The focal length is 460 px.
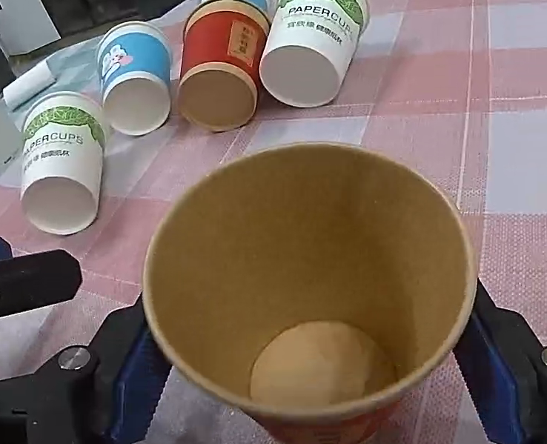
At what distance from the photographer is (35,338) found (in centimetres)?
23.8

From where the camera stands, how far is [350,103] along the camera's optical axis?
28.4 cm

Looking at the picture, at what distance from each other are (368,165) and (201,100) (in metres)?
0.204

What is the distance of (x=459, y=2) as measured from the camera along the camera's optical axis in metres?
0.331

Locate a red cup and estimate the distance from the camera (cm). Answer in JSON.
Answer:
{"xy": [308, 293], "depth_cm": 14.8}

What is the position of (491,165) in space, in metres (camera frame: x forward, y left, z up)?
(0.207, -0.109, 0.026)

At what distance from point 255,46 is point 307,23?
5.0 cm

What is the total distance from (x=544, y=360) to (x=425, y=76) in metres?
0.243

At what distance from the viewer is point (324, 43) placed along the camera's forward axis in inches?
10.22

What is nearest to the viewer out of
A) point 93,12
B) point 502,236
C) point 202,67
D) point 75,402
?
point 75,402

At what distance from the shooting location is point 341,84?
0.274m

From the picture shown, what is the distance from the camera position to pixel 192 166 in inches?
11.68

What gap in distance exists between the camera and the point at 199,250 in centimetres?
11.9

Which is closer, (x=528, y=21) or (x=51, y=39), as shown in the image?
(x=528, y=21)

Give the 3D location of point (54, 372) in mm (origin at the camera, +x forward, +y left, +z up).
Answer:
(75, 41, -29)

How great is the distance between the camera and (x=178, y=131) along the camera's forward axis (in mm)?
336

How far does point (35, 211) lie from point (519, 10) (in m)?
0.389
